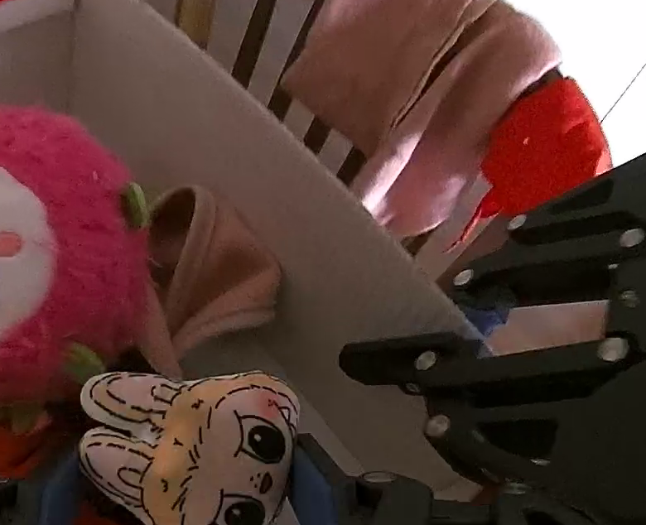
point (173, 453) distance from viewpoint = 13 centimetres
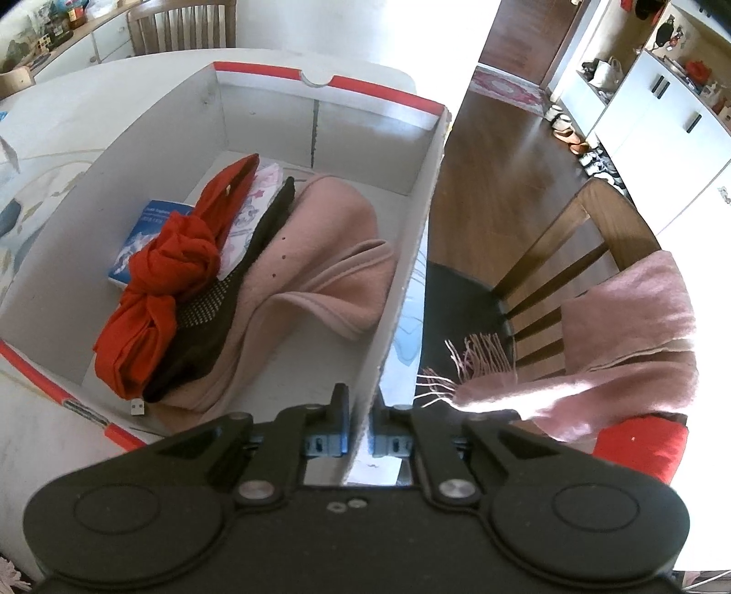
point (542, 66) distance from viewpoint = 199 centimetres
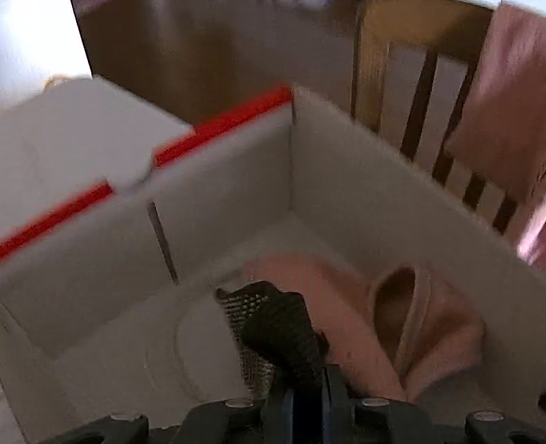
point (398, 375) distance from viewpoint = 24 centimetres
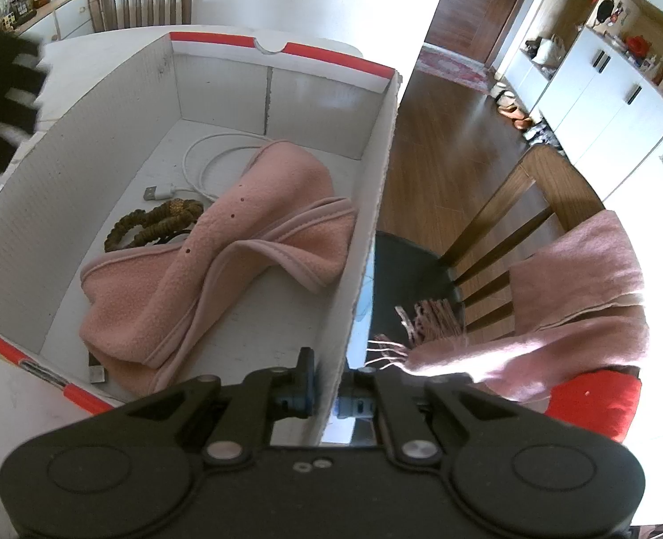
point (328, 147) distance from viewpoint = 31 centimetres
